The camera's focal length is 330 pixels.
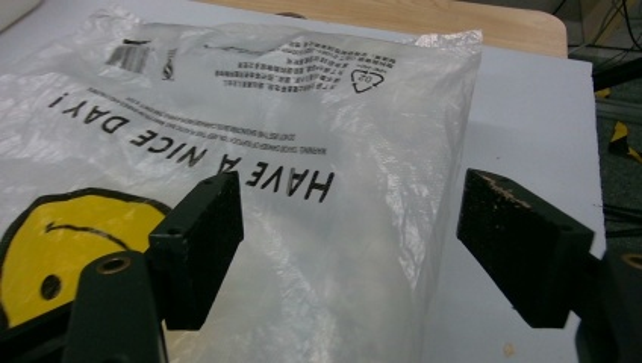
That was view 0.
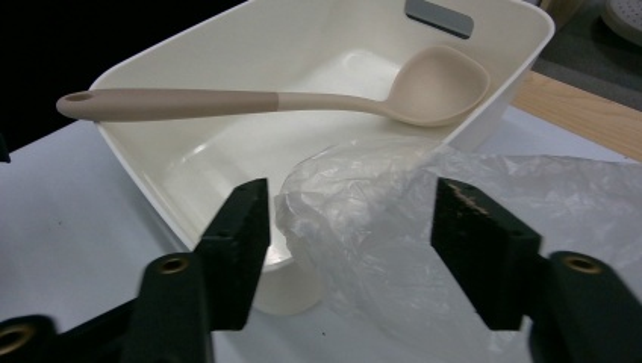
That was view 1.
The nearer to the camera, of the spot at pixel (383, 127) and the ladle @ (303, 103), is the ladle @ (303, 103).
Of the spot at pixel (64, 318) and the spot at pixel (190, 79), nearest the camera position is the spot at pixel (64, 318).
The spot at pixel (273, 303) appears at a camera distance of 182 millimetres.
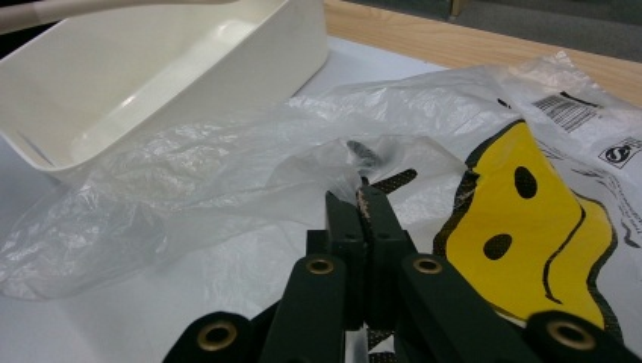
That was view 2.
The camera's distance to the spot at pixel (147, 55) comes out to 383 millimetres.
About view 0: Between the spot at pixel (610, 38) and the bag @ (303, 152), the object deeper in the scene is the spot at pixel (610, 38).
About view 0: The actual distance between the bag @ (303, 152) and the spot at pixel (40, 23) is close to 351 millimetres.
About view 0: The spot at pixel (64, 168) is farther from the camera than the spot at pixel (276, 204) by 45 millimetres.
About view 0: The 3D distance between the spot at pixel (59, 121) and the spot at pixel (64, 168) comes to 46 millimetres.
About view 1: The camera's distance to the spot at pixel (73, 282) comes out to 236 millimetres.
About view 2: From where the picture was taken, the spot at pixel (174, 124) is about 228 millimetres away.
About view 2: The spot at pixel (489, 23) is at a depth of 1278 millimetres.
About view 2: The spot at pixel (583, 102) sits 249 millimetres from the camera.
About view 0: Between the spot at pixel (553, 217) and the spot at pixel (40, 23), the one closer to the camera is the spot at pixel (553, 217).
